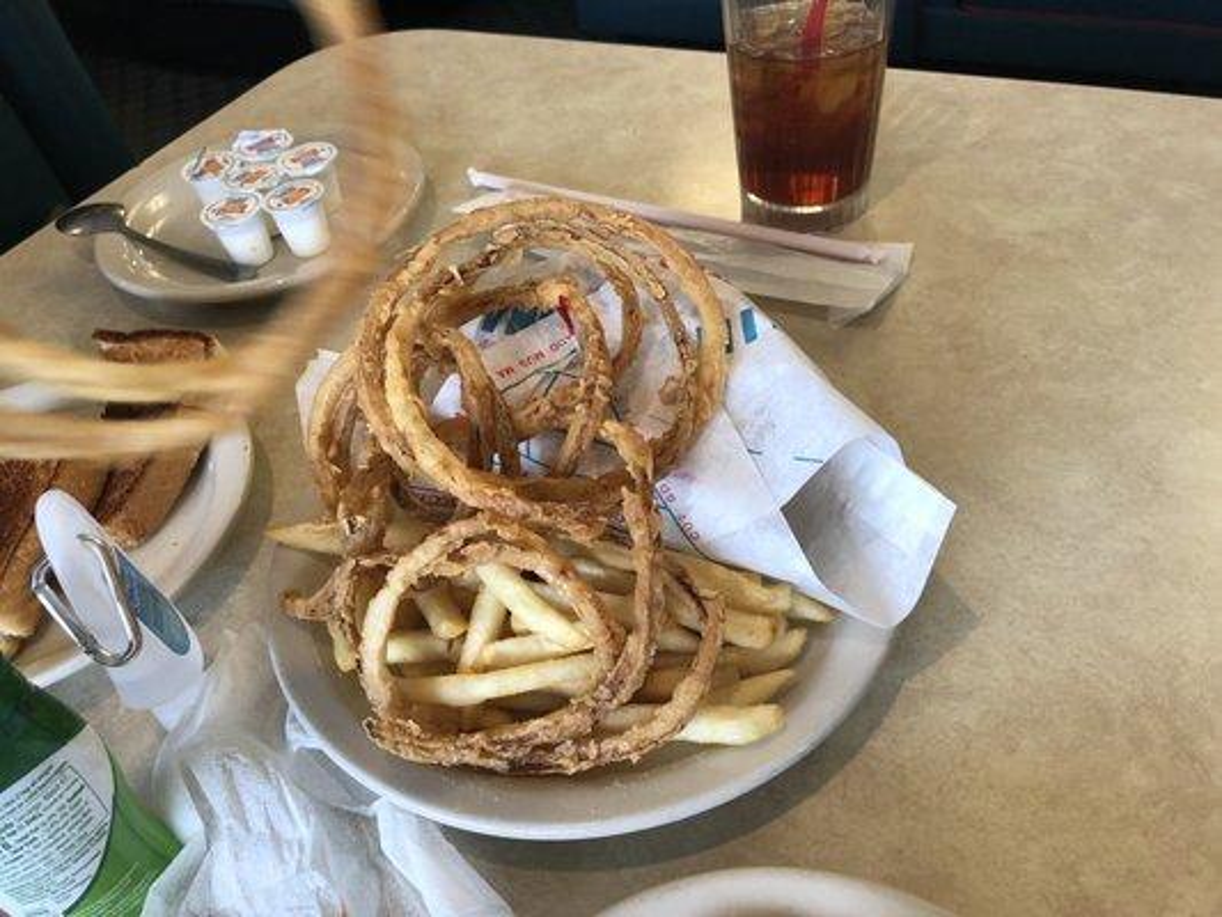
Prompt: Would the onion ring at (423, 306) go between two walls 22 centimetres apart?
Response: yes

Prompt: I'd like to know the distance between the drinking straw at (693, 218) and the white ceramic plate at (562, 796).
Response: roughly 35.1 centimetres

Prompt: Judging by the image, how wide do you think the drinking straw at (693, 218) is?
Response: roughly 0.6 centimetres

